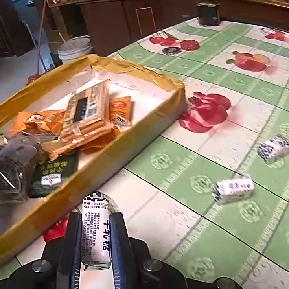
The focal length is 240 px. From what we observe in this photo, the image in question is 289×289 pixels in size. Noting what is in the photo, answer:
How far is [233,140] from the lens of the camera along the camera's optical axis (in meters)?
0.254

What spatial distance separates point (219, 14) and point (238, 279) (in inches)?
23.96

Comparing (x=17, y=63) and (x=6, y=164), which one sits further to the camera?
(x=17, y=63)

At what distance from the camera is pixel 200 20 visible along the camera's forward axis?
57.8 centimetres

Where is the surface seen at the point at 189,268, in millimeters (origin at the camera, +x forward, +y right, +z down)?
(161, 37, 90)

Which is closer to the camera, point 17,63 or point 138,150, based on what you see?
point 138,150

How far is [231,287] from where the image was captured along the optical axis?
0.068 meters

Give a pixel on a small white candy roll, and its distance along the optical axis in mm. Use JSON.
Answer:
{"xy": [96, 232], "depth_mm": 108}

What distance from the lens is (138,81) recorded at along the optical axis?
0.334m

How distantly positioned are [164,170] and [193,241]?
0.260 feet

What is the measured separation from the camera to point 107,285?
0.156m

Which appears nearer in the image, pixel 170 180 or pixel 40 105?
pixel 170 180

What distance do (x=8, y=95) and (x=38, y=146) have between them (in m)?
2.438

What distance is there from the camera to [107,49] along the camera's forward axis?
1.704m

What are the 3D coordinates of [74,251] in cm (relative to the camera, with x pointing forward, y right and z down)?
(8.3, -2.6, 4.1)

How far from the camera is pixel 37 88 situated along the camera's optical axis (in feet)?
1.073

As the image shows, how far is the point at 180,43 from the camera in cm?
46.0

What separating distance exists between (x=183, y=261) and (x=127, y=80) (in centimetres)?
26.1
